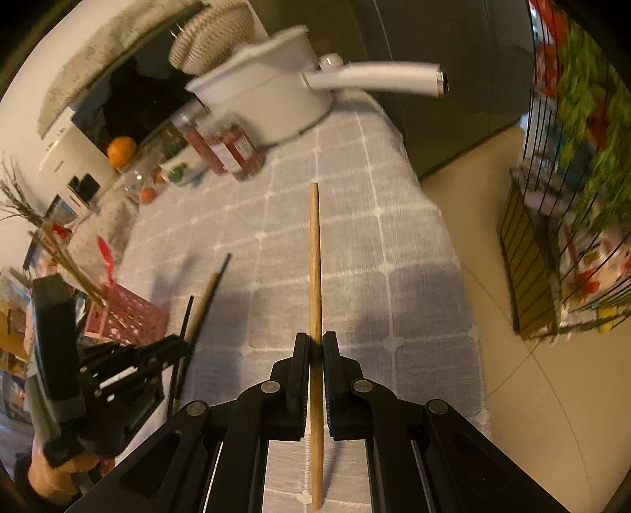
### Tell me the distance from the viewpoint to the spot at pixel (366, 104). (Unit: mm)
It's roughly 353 millimetres from the lens.

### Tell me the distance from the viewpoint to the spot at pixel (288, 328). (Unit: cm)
I'd say 23 centimetres.

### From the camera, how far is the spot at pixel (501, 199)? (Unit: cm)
Around 51 centimetres.

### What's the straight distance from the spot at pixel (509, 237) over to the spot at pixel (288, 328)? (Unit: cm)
48 centimetres or so.

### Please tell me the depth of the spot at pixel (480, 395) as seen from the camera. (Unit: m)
Somewhere near 0.14 metres.

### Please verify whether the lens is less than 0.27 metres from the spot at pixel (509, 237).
No.

